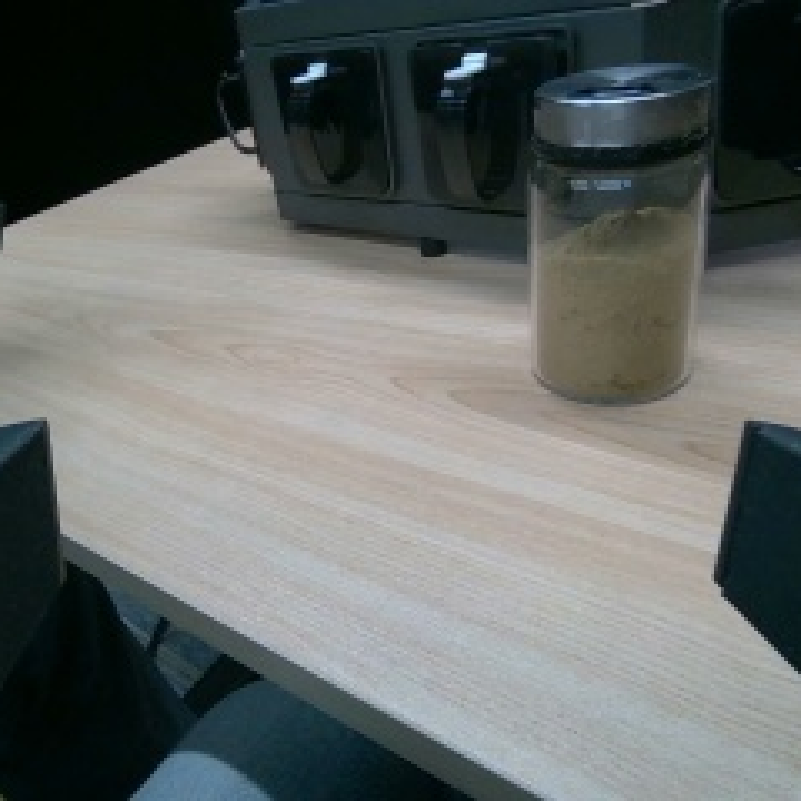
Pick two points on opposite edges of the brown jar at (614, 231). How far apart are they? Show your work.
Actual size ~ 5.0 cm
Opposite edges: (527, 229), (704, 235)
Apparent size = sqrt((704 - 527)**2 + (235 - 229)**2) = 177 px
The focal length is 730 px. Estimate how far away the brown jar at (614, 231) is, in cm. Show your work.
Depth = focal length * actual size / apparent size = 730 * 5.0 / 177 = 20.6 cm
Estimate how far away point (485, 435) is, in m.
0.23
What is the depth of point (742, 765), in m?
0.13
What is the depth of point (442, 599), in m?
0.17
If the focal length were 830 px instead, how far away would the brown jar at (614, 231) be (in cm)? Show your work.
Depth = focal length * actual size / apparent size = 830 * 5.0 / 177 = 23.4 cm
